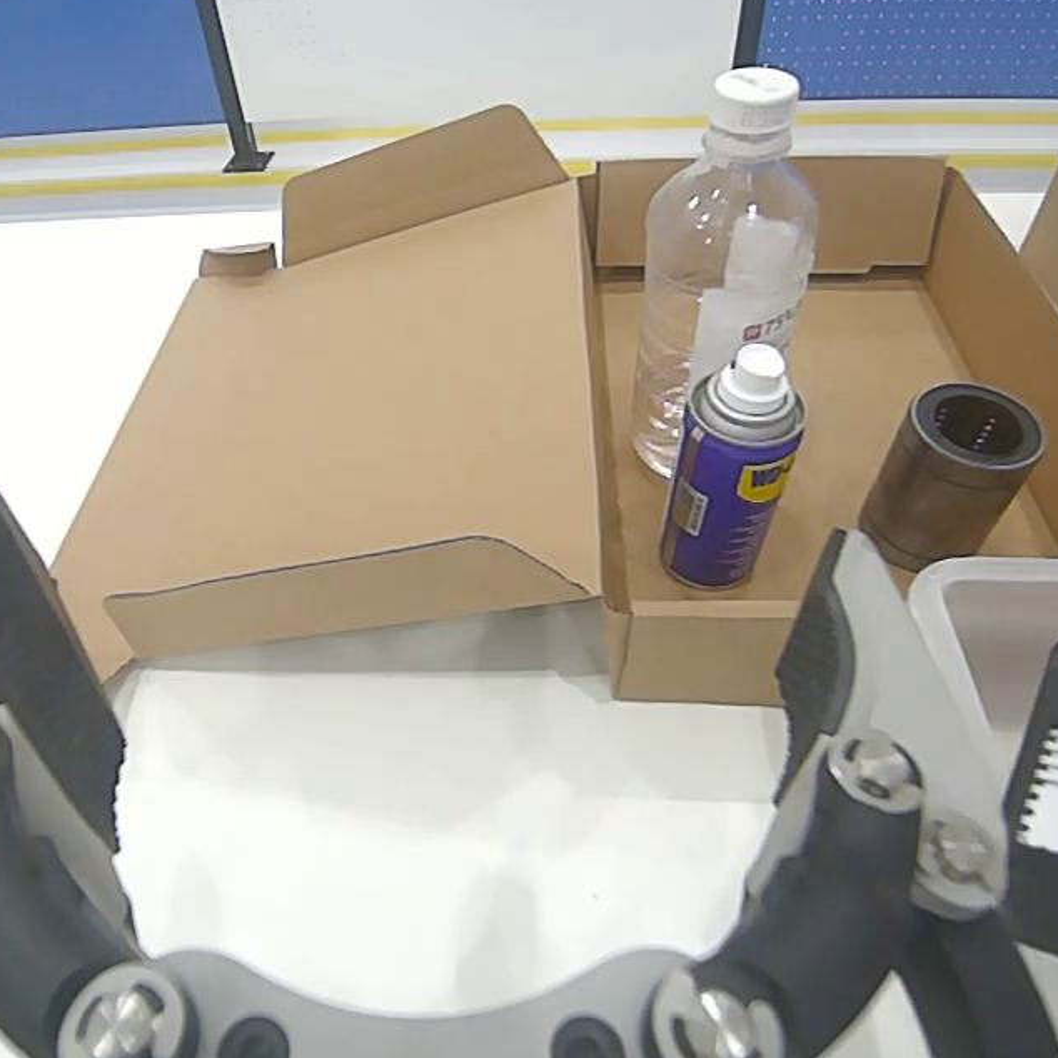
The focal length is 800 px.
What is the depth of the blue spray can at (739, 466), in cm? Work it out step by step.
Real span ≈ 4.0 cm
Edge pixels: (678, 454), (786, 476)
Span in the image = √((786 - 678)² + (476 - 454)²) = 110 px
Depth = focal length · real span / span in the image = 800 · 4.0 / 110 = 29.1 cm
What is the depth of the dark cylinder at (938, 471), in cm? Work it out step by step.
Real span ≈ 4.9 cm
Edge pixels: (894, 442), (1003, 513)
Span in the image = √((1003 - 894)² + (513 - 442)²) = 130 px
Depth = focal length · real span / span in the image = 800 · 4.9 / 130 = 30.2 cm
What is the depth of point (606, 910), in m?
0.278
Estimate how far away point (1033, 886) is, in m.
0.150
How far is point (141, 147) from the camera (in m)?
2.675
